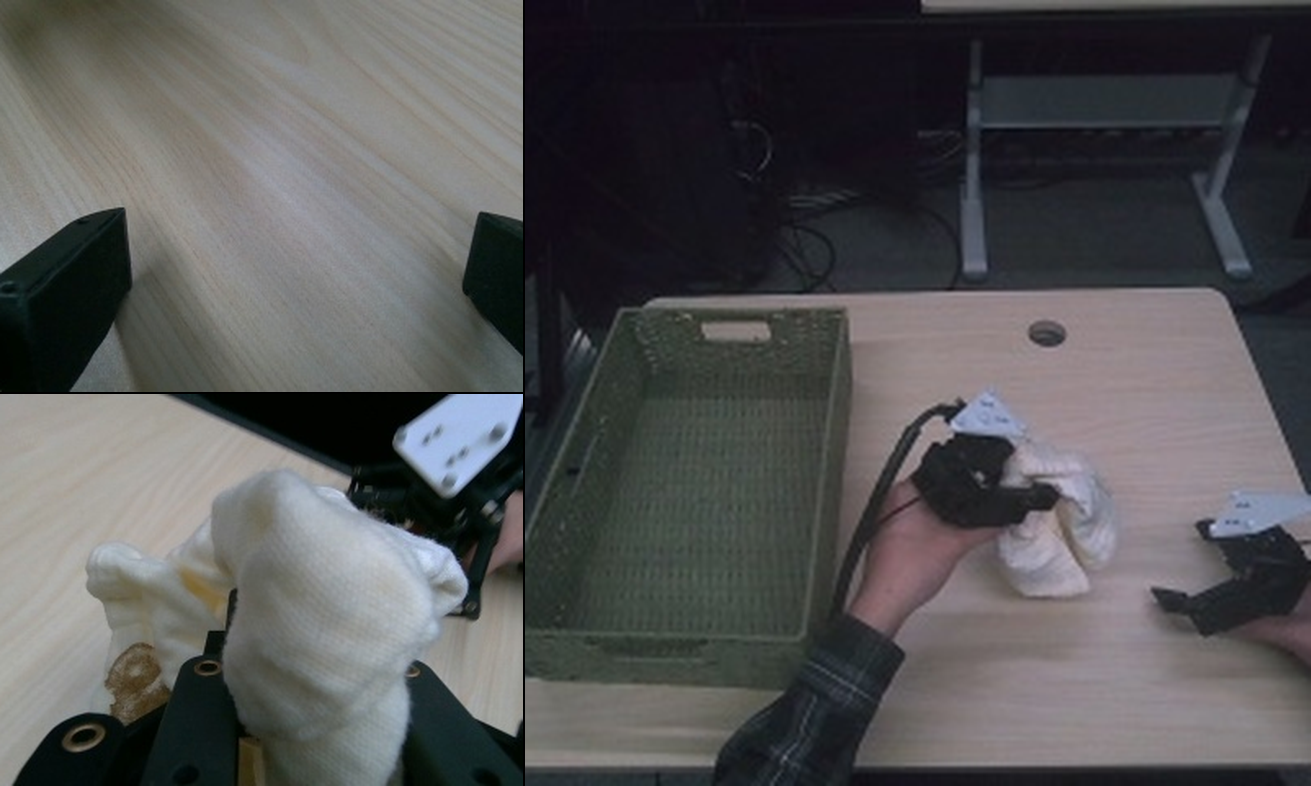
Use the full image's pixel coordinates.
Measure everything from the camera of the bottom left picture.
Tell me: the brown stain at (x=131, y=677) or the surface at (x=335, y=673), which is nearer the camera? surface at (x=335, y=673)
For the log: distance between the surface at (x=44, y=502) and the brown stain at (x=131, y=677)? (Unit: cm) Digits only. 20.9
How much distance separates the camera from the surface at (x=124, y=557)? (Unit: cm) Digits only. 15.5
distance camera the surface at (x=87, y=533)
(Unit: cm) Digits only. 27.3
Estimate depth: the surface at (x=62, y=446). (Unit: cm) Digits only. 33.3
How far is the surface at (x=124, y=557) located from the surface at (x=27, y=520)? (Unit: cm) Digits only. 17.2
